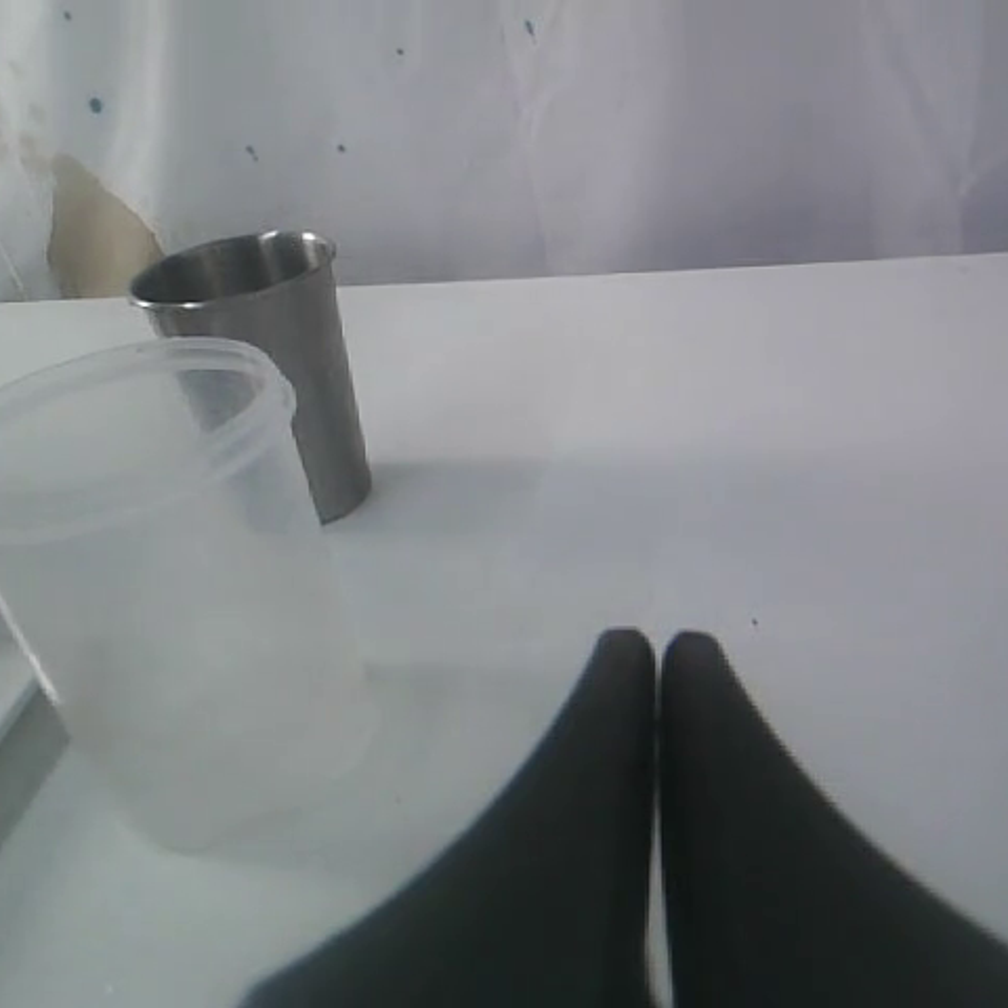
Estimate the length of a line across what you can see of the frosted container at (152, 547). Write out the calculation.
True size ≈ 14.5 cm
Edges: (102, 354), (224, 833)
Apparent size = √((224 − 102)² + (833 − 354)²) = 494 px
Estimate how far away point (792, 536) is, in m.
0.43
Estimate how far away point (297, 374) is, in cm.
44.1
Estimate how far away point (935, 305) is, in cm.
63.2
